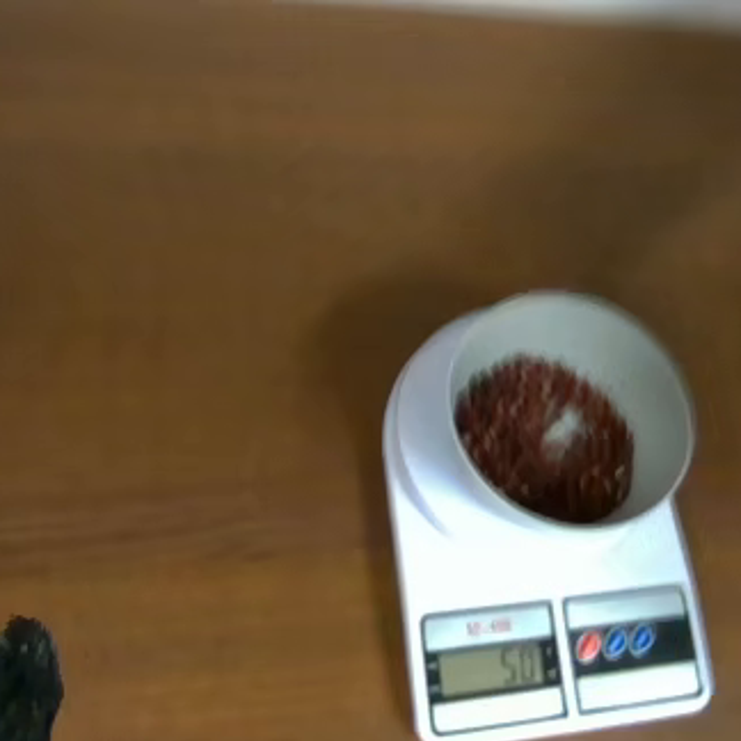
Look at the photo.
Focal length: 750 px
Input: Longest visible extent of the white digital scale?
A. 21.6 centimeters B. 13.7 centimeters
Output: A
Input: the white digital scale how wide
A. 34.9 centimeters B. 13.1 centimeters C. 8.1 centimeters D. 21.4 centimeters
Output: B
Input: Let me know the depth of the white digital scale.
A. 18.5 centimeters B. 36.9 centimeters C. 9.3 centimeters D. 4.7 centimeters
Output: B
